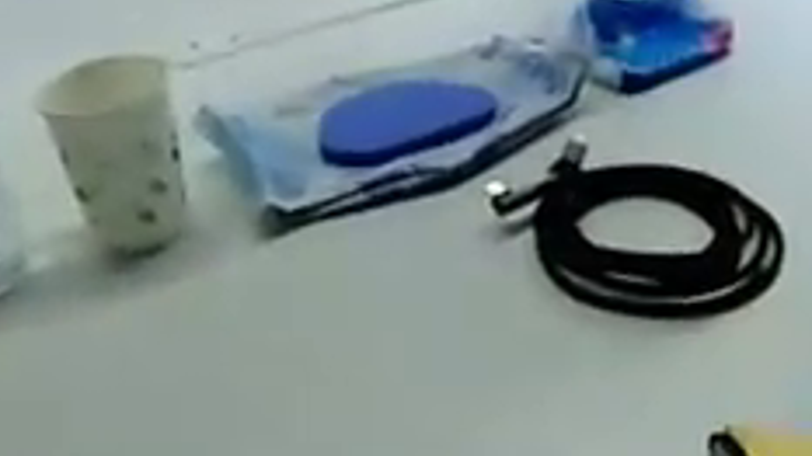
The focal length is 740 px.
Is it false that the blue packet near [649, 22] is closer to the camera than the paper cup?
yes
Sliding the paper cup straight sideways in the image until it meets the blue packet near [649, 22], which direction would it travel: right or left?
right
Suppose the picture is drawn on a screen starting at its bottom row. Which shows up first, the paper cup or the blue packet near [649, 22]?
the paper cup
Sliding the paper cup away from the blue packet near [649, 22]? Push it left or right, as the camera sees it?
left
